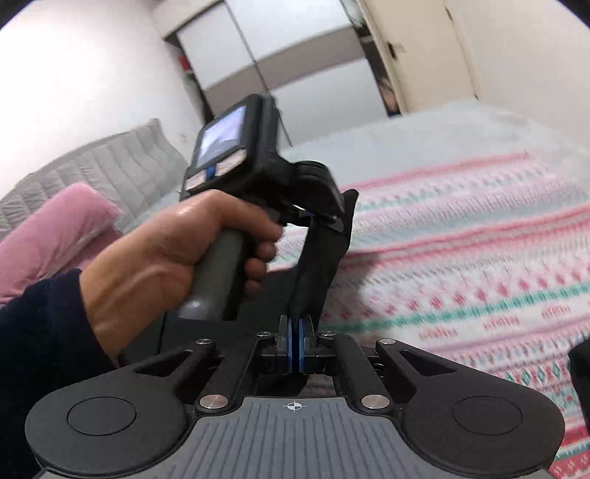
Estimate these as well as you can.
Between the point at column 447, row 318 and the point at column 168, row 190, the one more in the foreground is the point at column 447, row 318.
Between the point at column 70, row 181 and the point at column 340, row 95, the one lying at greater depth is the point at column 340, row 95.
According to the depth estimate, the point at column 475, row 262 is 0.28 m from the camera.
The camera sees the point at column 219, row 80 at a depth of 1.95 m.
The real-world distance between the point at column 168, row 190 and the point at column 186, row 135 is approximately 0.64 m.
